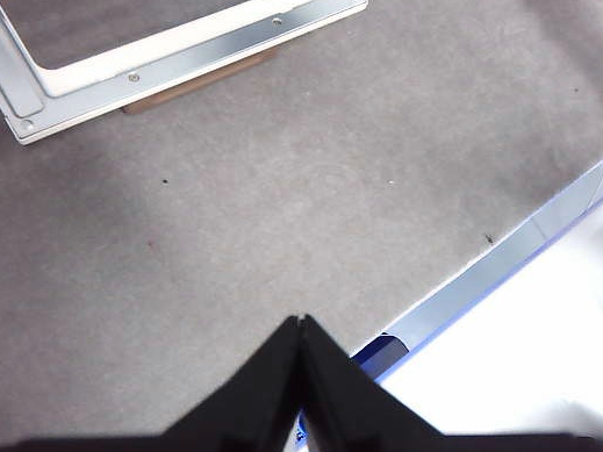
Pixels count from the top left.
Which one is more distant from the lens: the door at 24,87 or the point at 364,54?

The point at 364,54.

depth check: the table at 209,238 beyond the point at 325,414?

Yes.

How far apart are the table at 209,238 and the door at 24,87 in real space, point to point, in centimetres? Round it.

16 cm.

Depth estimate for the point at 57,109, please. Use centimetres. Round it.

34 cm.

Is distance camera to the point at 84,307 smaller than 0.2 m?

No.

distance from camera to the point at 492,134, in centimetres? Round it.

49 cm.

